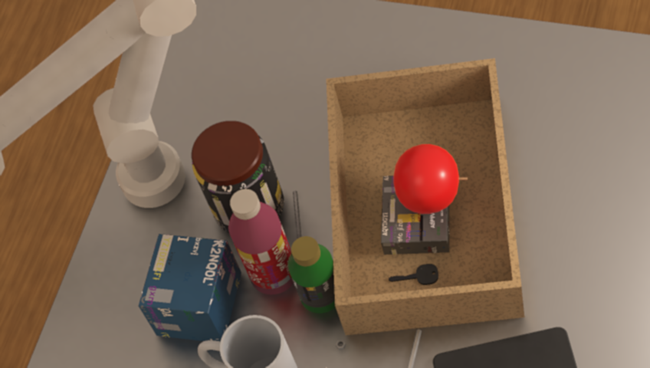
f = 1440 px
Q1. How far does the camera sit from the jar at (234, 168)?
A1. around 1.60 metres

Q2. Range to the point at (448, 307)?
A2. around 1.57 metres

Q3. Can you tell how far the bottle at (313, 274) is from the camera?
A3. around 1.57 metres

Q4. distance from camera to the point at (77, 105)?
A4. around 2.76 metres

Q5. Is the key at (420, 274) less than 1 metre away from where the picture was taken?
A5. no

